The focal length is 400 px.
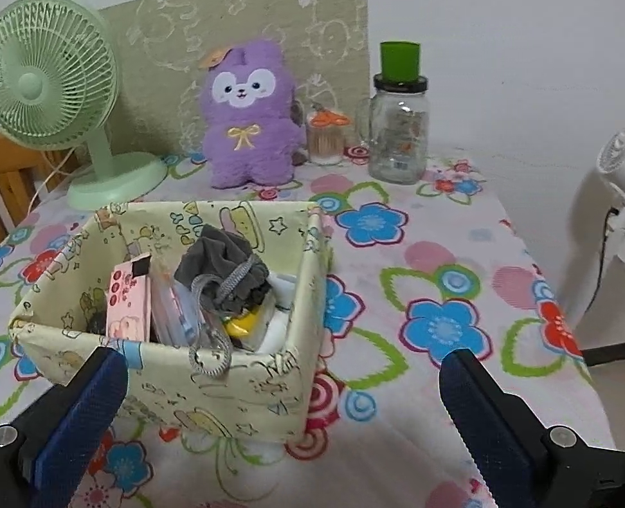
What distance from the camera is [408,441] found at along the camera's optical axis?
0.241m

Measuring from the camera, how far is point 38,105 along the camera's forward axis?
37.1 cm

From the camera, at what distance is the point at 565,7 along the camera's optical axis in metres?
0.460

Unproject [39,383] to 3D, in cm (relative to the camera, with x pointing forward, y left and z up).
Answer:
(27.3, 23.6, -11.7)

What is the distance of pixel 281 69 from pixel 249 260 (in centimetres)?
37.8

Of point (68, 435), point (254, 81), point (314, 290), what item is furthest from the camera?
point (254, 81)

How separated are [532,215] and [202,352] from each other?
727 millimetres

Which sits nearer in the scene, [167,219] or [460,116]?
[167,219]

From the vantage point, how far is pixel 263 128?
50.2cm

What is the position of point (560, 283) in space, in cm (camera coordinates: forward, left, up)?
(81.1, -59.2, -7.5)

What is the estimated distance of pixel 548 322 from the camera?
312 mm

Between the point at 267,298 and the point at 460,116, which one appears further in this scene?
the point at 460,116

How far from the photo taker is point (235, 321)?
0.861 feet

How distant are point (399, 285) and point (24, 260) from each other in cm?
46.2

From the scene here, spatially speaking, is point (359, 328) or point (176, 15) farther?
point (176, 15)

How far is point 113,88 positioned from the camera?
1.348 feet

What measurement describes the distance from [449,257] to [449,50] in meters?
0.358

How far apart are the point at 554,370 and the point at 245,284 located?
10.05 inches

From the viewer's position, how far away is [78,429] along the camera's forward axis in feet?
0.247

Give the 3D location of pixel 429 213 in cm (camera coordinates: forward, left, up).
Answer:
(46.2, -14.2, 4.8)

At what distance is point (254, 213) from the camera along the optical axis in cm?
30.5

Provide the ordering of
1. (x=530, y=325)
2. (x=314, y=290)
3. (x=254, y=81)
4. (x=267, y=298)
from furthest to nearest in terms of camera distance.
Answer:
(x=254, y=81), (x=530, y=325), (x=267, y=298), (x=314, y=290)

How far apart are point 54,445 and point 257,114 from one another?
491mm
